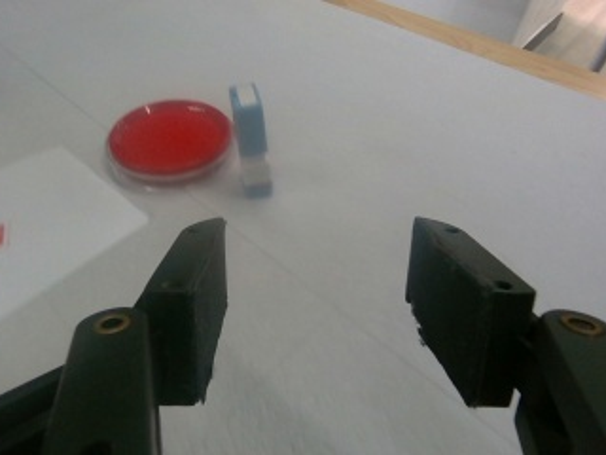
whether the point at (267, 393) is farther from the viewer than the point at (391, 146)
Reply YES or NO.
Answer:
NO
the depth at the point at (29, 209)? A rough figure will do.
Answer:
9 in
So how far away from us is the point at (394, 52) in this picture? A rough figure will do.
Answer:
15 in
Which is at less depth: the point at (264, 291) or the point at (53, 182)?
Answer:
the point at (264, 291)
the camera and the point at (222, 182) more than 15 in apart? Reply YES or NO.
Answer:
NO
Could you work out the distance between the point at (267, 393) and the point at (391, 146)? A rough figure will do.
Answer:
7 in
